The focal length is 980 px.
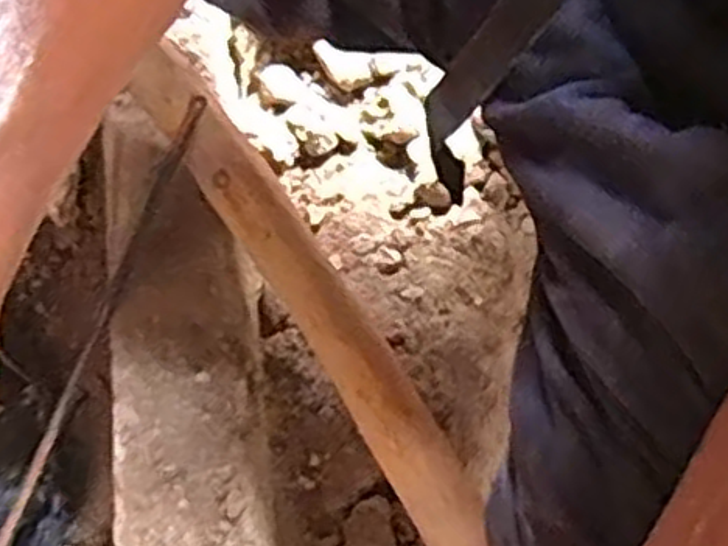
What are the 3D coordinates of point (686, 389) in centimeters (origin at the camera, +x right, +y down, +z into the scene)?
(11.0, 4.0, 32.6)

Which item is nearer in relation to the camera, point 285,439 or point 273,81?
point 285,439

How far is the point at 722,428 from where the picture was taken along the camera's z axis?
0.307 metres

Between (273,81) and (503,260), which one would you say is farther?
(273,81)

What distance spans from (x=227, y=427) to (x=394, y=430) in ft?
0.313

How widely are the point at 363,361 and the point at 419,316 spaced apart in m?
0.086

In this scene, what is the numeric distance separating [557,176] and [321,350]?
0.209 metres

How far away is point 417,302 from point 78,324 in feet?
0.744

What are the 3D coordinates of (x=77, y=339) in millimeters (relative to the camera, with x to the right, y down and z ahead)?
(-187, 44, 661)

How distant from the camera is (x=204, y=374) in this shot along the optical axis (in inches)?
21.95

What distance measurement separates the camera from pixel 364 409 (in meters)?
0.523

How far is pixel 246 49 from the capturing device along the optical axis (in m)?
0.685

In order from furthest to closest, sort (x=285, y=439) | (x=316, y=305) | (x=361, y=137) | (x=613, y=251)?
1. (x=361, y=137)
2. (x=285, y=439)
3. (x=316, y=305)
4. (x=613, y=251)

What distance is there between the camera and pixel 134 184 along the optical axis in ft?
1.993

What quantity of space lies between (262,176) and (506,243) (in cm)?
16.3

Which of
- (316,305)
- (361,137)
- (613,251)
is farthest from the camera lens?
(361,137)

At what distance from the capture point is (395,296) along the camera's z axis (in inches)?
23.92

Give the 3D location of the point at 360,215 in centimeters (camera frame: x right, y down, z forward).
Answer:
(-0.2, -3.7, 63.1)

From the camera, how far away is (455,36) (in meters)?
0.408

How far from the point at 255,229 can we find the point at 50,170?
0.165 m

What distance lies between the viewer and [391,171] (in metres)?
0.645

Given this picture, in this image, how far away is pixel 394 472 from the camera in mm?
523
